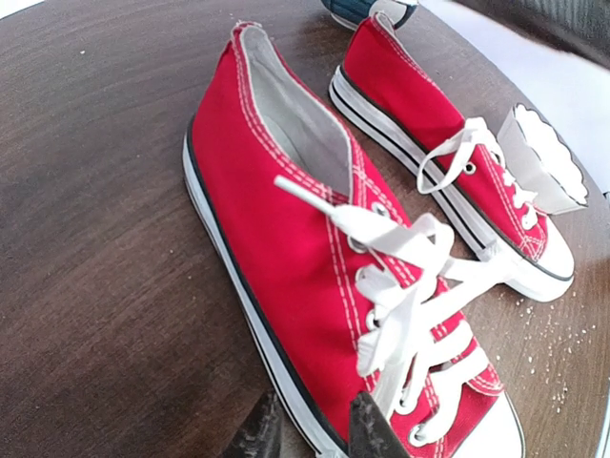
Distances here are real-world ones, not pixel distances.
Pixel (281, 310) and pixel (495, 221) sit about 15.5 cm from each other.
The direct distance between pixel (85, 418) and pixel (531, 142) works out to 38.8 cm.
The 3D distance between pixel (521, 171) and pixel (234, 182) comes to 28.8 cm.
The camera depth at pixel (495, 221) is 18.8 cm.
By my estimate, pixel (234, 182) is 12.1 cm from the camera.
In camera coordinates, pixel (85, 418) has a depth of 9.5 cm.
